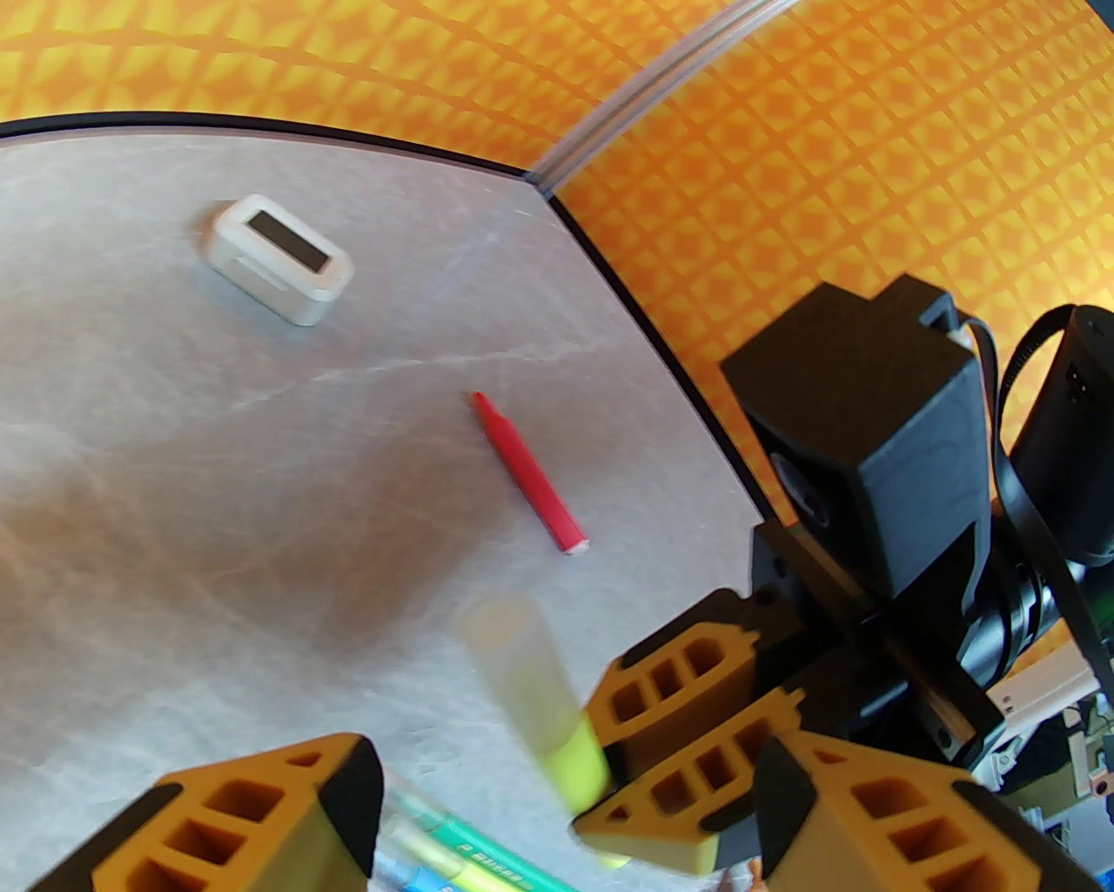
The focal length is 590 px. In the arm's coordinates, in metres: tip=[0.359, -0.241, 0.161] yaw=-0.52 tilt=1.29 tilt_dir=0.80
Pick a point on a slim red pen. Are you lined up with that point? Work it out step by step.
Slim red pen: at (525, 474)
Where the gripper would land if lowered vertically: (266, 793)
Error right in the picture ≈ 0.118 m
Error up in the picture ≈ 0.217 m
Picture right, in the arm's axes = (cos(yaw), sin(yaw)) = (cos(-0.52), sin(-0.52)) = (0.868, -0.497)
Picture up, in the arm's axes = (-sin(yaw), cos(yaw)) = (0.497, 0.868)
Move = error right * picture right + error up * picture up = 0.118 * (0.868, -0.497) + 0.217 * (0.497, 0.868) = (0.210, 0.130) m
Target = tip + move = (0.359, -0.241) + (0.210, 0.130) = (0.569, -0.111) m
Length of the move = sqrt(0.210^2 + 0.130^2) = 0.247 m
Lined up (within 0.02 m)? 0.247 >= 0.02, so no
